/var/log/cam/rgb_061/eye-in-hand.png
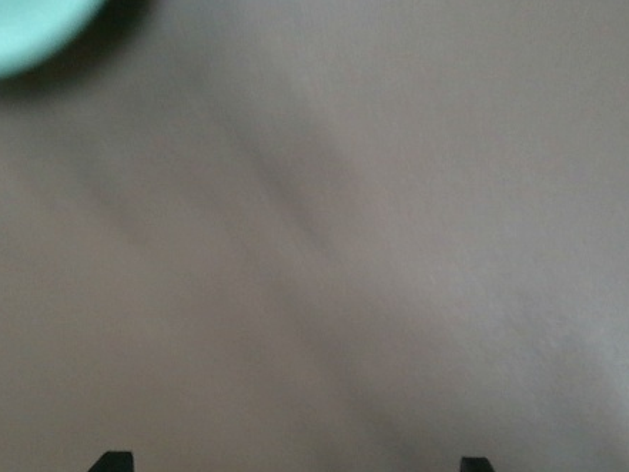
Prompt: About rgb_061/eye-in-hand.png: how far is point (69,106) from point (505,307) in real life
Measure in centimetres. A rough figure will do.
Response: 25 centimetres.

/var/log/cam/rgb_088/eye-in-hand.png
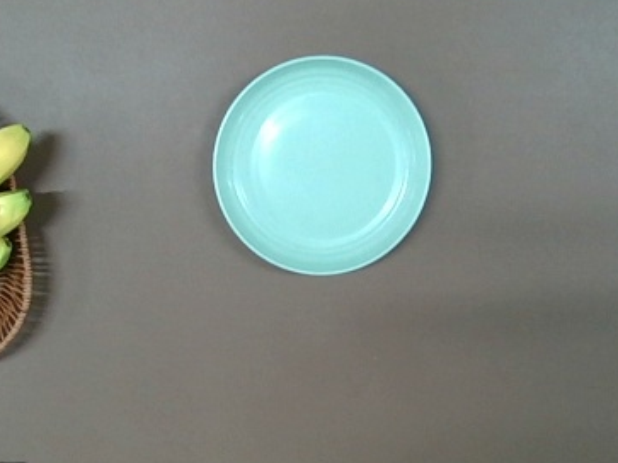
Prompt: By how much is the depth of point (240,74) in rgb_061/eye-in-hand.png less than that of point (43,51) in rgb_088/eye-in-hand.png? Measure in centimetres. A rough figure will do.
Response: 33 centimetres.

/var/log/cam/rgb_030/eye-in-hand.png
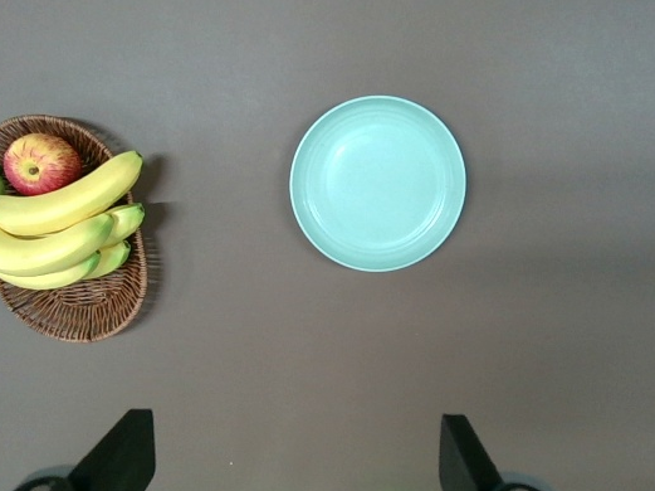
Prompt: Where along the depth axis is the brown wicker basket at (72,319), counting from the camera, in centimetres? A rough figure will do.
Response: 63 centimetres.

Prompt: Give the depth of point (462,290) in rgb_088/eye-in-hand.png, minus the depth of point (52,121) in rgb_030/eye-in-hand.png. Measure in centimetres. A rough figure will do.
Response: 9 centimetres.

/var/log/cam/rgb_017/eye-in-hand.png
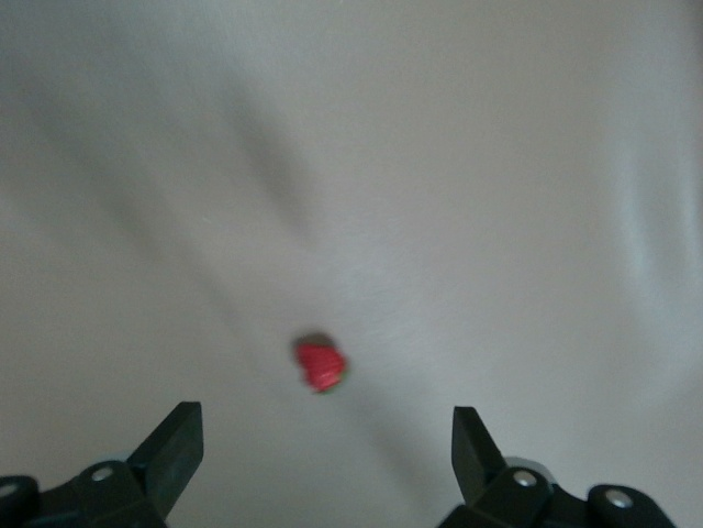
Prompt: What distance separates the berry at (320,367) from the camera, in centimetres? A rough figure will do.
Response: 28 centimetres.

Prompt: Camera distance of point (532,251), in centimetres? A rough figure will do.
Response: 30 centimetres.

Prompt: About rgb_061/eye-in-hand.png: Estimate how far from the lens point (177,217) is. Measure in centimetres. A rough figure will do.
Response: 30 centimetres.

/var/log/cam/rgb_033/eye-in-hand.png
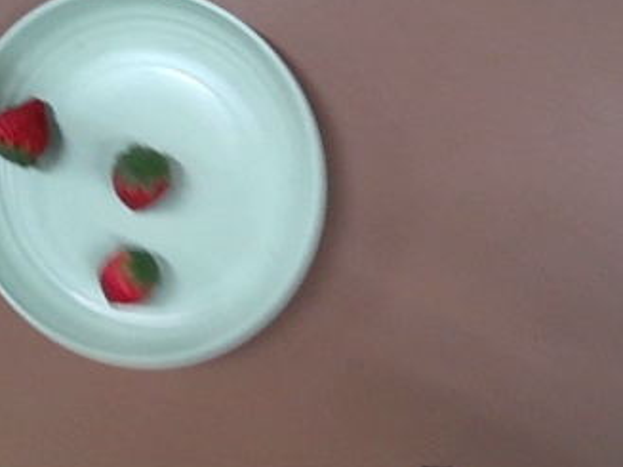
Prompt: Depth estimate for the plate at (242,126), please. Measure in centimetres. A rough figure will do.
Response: 38 centimetres.

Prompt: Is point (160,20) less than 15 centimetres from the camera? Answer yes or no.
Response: No.

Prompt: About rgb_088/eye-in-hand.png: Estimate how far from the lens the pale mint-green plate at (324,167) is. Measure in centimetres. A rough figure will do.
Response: 63 centimetres.

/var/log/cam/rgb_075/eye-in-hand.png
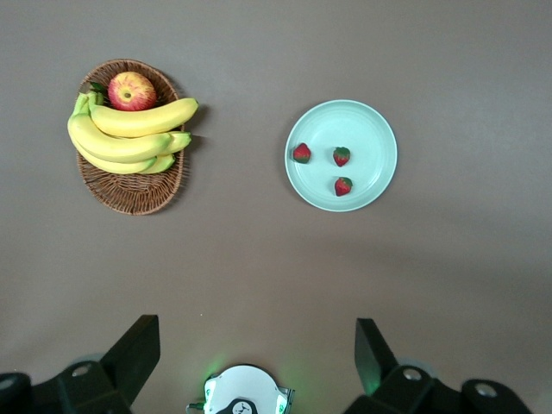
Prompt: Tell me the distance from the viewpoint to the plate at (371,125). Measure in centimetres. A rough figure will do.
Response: 59 centimetres.

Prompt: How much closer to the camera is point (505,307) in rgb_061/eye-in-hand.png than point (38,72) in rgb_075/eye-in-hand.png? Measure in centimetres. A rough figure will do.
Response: 34 centimetres.

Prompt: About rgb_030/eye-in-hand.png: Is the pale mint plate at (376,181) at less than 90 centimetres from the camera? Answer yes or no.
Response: Yes.

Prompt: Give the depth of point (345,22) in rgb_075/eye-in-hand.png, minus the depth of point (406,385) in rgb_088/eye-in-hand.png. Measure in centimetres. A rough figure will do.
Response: -10 centimetres.

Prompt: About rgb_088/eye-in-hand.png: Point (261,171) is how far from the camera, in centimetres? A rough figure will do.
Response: 63 centimetres.

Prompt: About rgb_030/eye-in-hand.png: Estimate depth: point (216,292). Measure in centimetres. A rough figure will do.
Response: 63 centimetres.

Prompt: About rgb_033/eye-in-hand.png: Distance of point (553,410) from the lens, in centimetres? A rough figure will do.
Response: 40 centimetres.

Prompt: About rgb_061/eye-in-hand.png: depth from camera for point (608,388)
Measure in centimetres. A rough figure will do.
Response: 29 centimetres.

